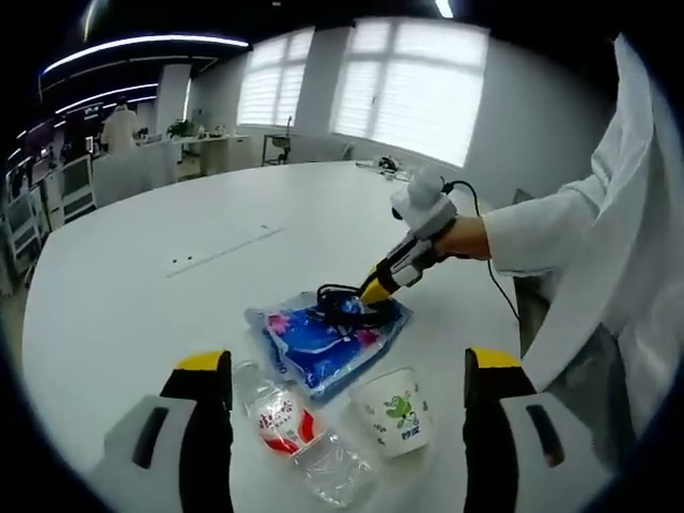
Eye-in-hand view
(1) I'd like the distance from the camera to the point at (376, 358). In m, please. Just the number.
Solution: 0.270
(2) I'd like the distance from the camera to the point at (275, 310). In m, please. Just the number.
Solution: 0.286
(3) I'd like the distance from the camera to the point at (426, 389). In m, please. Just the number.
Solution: 0.234
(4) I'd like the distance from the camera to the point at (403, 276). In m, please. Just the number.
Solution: 0.288
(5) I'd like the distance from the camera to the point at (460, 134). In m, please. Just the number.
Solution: 1.879
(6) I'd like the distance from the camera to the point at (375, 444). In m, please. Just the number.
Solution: 0.169
